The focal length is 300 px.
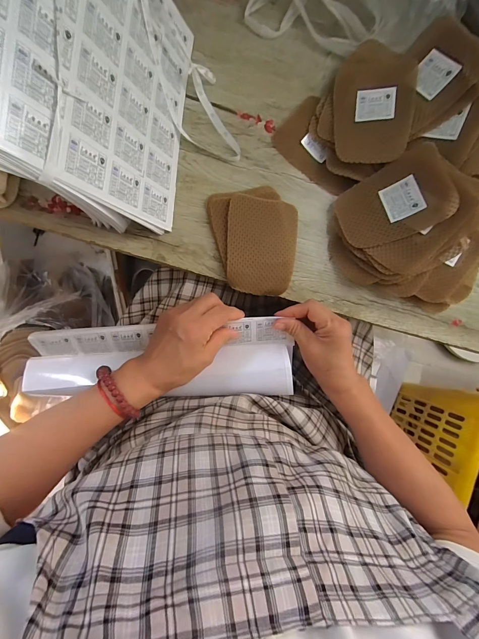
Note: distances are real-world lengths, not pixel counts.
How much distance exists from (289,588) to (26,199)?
450mm

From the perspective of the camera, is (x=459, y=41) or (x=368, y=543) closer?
(x=368, y=543)

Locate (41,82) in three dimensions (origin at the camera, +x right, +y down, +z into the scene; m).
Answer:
(-0.155, -0.185, 0.232)

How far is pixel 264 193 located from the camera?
389 millimetres

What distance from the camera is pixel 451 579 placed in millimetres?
195

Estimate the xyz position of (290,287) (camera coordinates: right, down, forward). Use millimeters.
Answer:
(69, -42, 400)

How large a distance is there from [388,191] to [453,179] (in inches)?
2.62

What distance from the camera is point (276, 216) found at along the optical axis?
387 mm

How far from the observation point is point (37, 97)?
23.1 cm

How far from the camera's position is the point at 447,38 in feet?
1.15

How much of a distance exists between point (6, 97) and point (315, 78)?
15.00 inches

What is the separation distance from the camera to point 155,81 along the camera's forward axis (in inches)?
13.30

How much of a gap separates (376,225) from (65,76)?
0.35 meters

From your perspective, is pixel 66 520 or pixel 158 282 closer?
pixel 66 520

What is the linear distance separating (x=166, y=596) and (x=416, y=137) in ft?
1.63

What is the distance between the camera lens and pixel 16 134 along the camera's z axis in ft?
0.73

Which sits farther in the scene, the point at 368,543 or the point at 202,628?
the point at 368,543

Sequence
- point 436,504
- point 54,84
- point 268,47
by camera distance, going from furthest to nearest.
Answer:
point 268,47 > point 436,504 > point 54,84

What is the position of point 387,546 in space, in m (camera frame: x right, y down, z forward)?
(0.106, 0.162, 0.212)

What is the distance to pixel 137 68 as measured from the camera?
31.4 cm

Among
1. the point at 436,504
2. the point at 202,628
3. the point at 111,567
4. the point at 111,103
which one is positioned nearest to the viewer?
the point at 202,628

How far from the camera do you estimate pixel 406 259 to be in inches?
14.35

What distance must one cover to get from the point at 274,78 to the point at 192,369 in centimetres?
40.5
